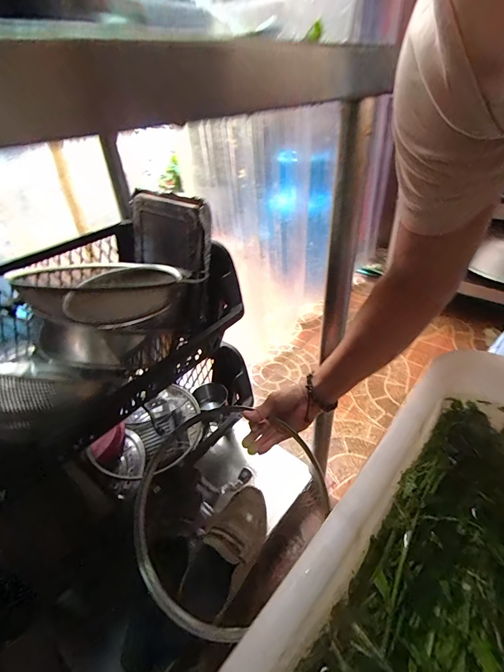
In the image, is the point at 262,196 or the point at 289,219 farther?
the point at 289,219

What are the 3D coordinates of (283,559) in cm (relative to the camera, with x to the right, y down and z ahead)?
(6.7, 47.5, 69.6)

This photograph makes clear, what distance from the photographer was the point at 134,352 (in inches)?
20.86

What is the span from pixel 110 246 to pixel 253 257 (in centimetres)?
37.3

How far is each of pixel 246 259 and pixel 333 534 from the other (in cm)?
76.1

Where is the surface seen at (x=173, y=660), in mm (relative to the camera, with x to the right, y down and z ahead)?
(-126, 521, 527)

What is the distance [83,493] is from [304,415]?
1.367 feet

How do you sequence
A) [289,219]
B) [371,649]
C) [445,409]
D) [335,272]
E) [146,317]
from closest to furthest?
[371,649] → [445,409] → [335,272] → [146,317] → [289,219]

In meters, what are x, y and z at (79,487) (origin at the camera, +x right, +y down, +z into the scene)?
(-0.300, 0.264, 0.572)

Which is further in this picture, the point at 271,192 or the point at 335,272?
the point at 271,192

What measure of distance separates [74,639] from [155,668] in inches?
5.37

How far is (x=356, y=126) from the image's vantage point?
34.0 centimetres

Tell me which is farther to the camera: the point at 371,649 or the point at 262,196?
the point at 262,196

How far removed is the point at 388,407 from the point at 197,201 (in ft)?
2.562

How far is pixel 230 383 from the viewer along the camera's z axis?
734 mm

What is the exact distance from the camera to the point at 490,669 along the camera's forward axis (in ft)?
0.663

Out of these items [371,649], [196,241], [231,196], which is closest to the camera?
[371,649]

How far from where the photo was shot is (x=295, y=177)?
0.966 meters

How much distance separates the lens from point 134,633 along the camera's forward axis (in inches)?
21.46

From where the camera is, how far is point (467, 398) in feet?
1.169

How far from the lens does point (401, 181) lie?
27.5 cm

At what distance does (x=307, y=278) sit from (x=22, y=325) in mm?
901

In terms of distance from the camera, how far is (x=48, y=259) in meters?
0.604
